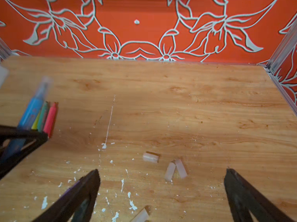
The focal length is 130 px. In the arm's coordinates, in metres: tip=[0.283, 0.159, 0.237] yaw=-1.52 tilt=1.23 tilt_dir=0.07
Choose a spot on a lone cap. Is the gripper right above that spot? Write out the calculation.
Lone cap: at (150, 157)
Going straight down, the gripper lands at: (167, 212)
Gap right in the image ~ -0.036 m
Gap up in the image ~ 0.093 m
Image right, in the arm's axes = (cos(yaw), sin(yaw)) = (cos(-1.52), sin(-1.52)) = (0.051, -0.999)
Image up, in the arm's axes = (-sin(yaw), cos(yaw)) = (0.999, 0.051)
Move = gap right * image right + gap up * image up = -0.036 * (0.051, -0.999) + 0.093 * (0.999, 0.051) = (0.091, 0.041) m
Target = tip + move = (0.283, 0.159) + (0.091, 0.041) = (0.374, 0.200) m
Distance to move = sqrt(0.091**2 + 0.041**2) = 0.100 m
Lined up (within 0.02 m)? 0.100 >= 0.02, so no
